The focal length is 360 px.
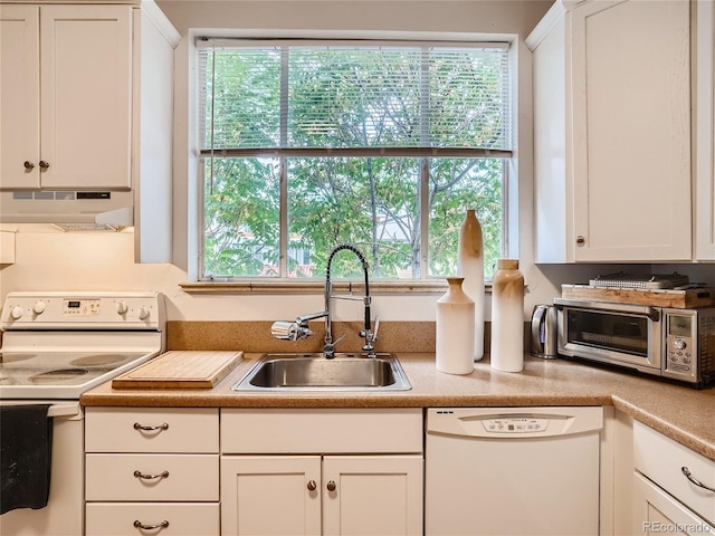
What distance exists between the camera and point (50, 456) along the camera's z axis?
3.88 ft

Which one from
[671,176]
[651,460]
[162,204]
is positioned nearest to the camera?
[651,460]

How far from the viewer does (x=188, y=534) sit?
3.97 feet

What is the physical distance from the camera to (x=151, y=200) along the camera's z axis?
1.60 metres

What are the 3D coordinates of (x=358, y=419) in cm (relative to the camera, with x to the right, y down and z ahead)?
(0, 51, 122)

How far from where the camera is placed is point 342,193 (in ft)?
6.33

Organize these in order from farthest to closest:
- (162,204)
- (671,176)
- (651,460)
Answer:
(162,204) → (671,176) → (651,460)

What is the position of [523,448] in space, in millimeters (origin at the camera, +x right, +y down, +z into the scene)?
(555, 603, 1216)

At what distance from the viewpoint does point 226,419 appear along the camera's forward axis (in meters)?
1.22

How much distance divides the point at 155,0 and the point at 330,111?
1.03 meters

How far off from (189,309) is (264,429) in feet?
2.80

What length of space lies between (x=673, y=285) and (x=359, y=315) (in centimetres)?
127

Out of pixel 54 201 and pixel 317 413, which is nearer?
pixel 317 413

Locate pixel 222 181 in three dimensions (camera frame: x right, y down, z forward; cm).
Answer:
(-72, -46, 193)

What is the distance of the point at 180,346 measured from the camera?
5.85 ft

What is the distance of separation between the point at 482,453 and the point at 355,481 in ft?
1.42

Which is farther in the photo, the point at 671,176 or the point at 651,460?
the point at 671,176

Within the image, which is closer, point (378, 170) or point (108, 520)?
point (108, 520)

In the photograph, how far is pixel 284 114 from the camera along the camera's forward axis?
1.92 metres

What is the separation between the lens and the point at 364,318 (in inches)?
69.7

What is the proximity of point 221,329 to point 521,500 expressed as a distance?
1.43 metres

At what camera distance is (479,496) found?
121 centimetres

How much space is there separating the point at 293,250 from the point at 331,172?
461 mm
